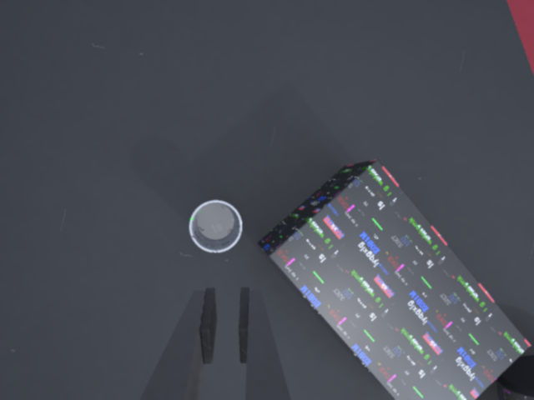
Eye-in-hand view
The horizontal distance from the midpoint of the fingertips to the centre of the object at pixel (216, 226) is 0.007 m.
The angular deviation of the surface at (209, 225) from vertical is 90 deg.
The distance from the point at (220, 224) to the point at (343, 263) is 0.125 m.
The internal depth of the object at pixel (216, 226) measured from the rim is 0.063 m.
